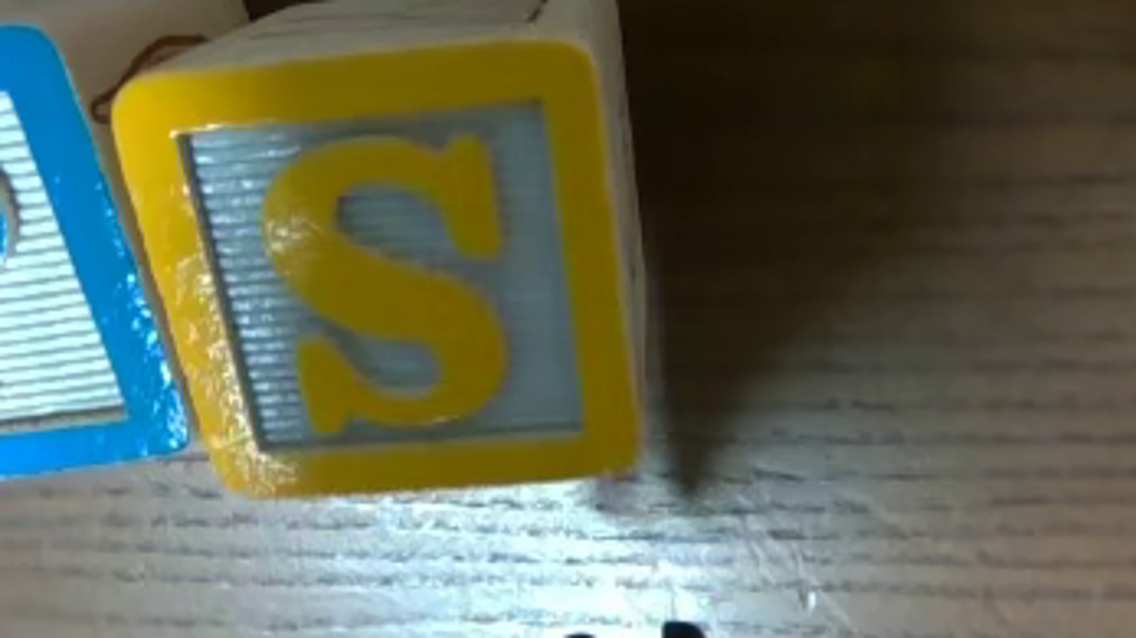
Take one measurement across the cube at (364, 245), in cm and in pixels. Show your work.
Physical span ~ 3.0 cm
Edges: (153, 265), (632, 221)
Span in pixels = sqrt((632 - 153)**2 + (265 - 221)**2) = 481 px
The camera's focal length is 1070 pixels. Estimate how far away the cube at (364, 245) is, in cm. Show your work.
Distance from the camera = focal length * physical span / span in pixels = 1070 * 3.0 / 481 = 6.7 cm
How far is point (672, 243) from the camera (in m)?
0.097
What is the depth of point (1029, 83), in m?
0.090
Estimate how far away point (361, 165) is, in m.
0.064
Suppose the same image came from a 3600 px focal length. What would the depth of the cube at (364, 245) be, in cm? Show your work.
Distance from the camera = focal length * physical span / span in pixels = 3600 * 3.0 / 481 = 22.5 cm
